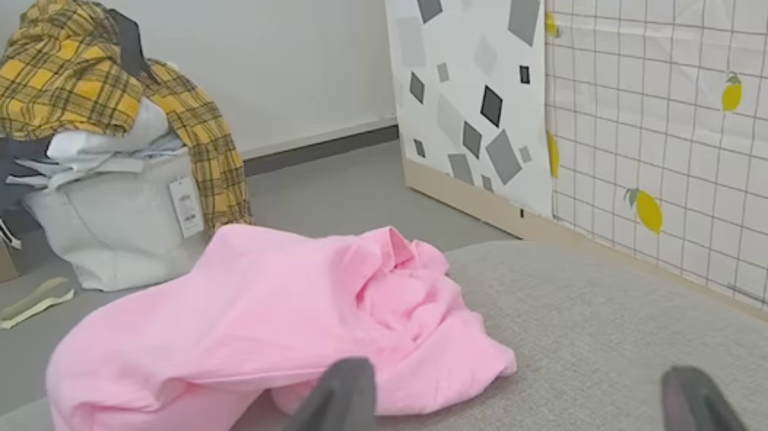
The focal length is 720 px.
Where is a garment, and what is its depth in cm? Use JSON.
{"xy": [292, 301], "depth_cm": 35.3}
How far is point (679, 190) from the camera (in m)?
1.077
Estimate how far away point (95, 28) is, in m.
1.242
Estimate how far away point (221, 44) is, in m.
1.800
